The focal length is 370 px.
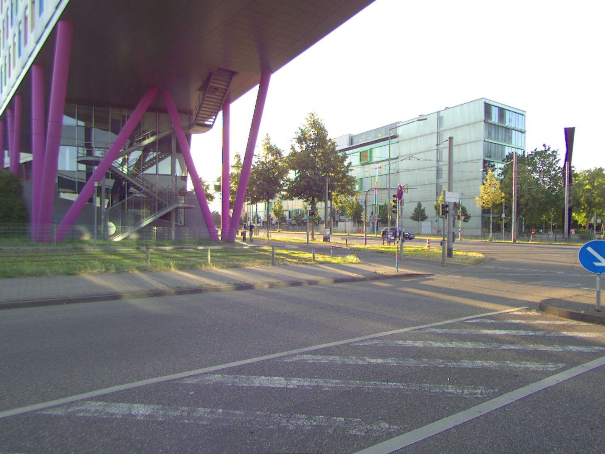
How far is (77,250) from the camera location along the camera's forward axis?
63.7 ft

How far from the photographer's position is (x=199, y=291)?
912 centimetres

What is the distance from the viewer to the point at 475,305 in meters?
7.78

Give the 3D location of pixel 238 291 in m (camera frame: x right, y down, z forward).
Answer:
(-1.60, 1.53, 9.15)

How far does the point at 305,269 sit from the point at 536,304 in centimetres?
708

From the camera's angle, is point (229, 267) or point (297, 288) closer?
point (297, 288)

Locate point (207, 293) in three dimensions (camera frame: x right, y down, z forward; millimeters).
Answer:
(-2333, 1547, 9019)

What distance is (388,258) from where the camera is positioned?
19.0m

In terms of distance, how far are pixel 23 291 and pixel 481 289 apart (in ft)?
36.4

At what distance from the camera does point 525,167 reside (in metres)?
62.5

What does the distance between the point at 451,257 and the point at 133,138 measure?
2577 cm

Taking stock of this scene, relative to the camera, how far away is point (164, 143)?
34.8 m

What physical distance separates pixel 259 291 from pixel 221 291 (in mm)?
931

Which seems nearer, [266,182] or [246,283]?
[246,283]

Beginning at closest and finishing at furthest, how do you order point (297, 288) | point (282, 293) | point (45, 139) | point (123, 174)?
1. point (282, 293)
2. point (297, 288)
3. point (45, 139)
4. point (123, 174)

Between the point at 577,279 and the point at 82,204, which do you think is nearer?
the point at 577,279

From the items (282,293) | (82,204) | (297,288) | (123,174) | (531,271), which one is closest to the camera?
(282,293)

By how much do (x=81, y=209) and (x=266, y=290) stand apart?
2968 cm

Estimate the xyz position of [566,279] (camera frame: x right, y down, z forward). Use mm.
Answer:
(8389, 1605, 12085)

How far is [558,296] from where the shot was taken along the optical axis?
8021 millimetres

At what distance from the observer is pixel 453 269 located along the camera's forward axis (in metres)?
15.7

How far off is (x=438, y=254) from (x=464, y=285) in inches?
408

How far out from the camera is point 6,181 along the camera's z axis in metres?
30.8
